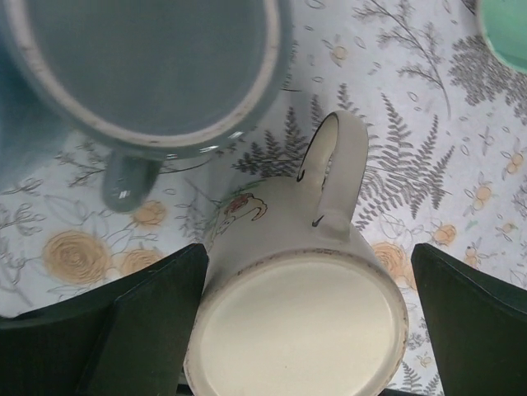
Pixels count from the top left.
<question>Which side of the image would the light blue mug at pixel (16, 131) move toward on its way to the handle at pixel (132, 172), the left or the right?</question>
<answer>right</answer>
<question>i'm wondering: would 12 mm forward leave the fingertips short of the handle? True or false?</question>
<answer>true</answer>
